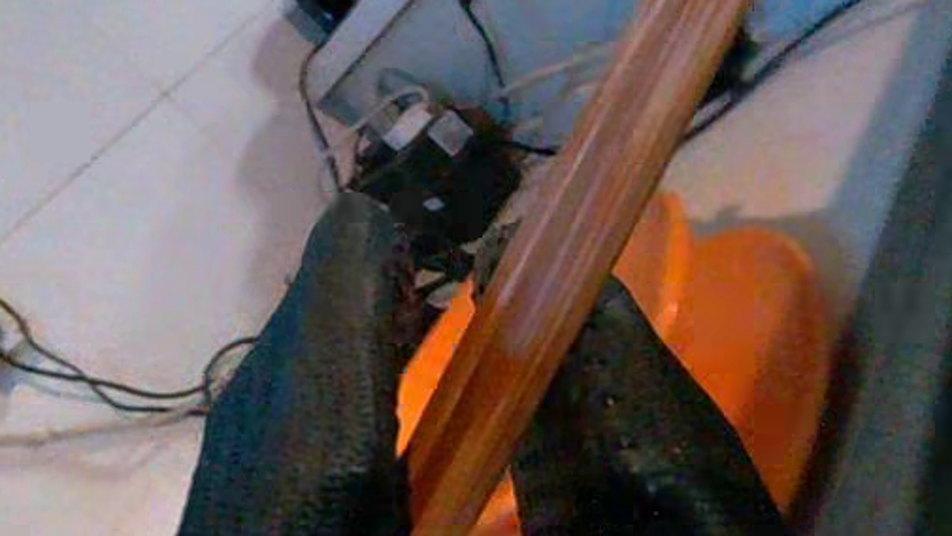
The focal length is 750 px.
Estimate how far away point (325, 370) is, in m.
0.06
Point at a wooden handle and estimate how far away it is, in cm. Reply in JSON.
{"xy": [600, 184], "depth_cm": 7.5}
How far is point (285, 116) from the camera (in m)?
0.89
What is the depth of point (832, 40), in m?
0.43
